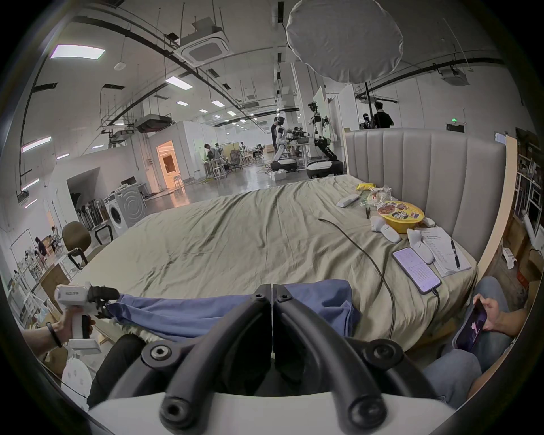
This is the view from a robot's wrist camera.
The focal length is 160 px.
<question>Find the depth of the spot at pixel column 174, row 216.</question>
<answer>~41.1 in.</answer>
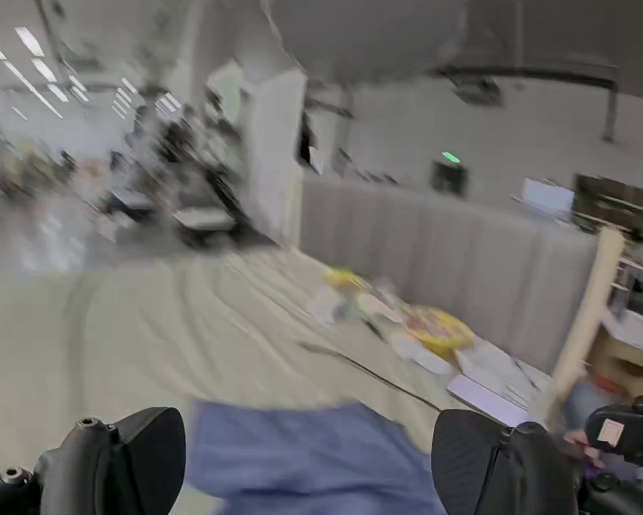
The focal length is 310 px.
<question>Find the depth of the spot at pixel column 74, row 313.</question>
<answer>~24.6 in.</answer>
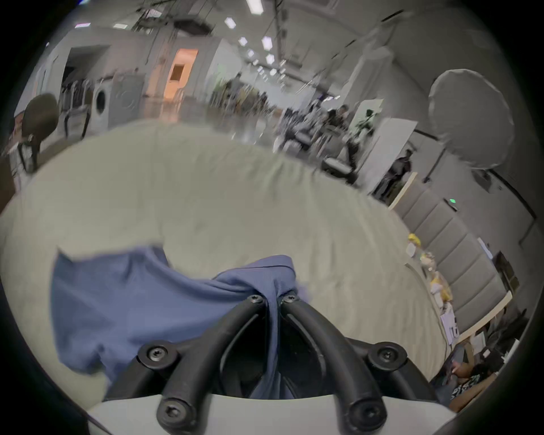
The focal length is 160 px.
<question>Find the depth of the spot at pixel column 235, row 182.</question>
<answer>~20.5 in.</answer>
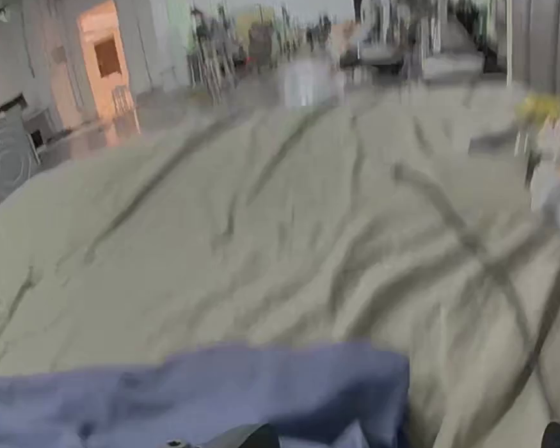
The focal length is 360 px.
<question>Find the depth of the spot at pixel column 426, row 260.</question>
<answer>~13.7 in.</answer>
